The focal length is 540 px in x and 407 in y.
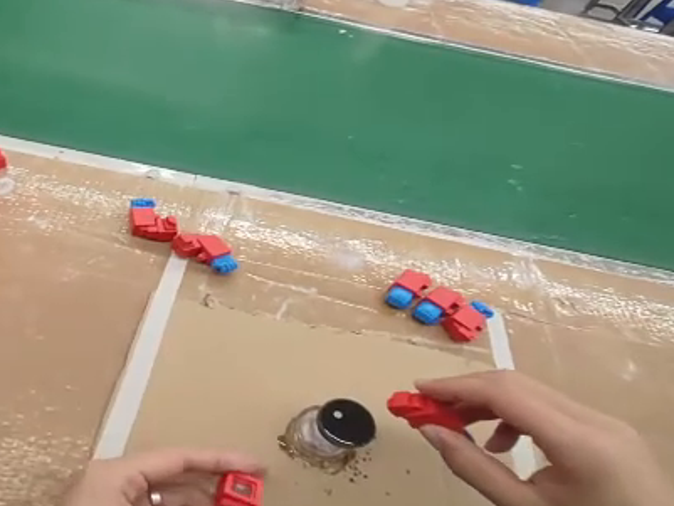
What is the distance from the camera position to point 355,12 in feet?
3.207

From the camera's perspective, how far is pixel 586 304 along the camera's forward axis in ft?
1.874

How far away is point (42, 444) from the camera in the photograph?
30.2 cm

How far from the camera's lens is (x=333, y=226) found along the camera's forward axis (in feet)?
1.718

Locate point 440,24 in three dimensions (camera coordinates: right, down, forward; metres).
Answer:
(0.191, -0.580, 1.046)

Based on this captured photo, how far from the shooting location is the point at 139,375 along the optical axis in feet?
1.146

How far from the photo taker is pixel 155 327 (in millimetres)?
376

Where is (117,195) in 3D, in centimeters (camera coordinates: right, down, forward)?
(-19.8, -6.8, 45.1)

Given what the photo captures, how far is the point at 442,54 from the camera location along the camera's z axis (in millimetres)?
956

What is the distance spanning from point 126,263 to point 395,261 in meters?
0.245

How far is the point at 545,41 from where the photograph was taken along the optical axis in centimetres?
113.6

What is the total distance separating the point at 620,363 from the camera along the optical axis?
0.532m

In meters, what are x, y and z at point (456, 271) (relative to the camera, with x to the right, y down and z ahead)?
(0.101, 0.019, 0.540)
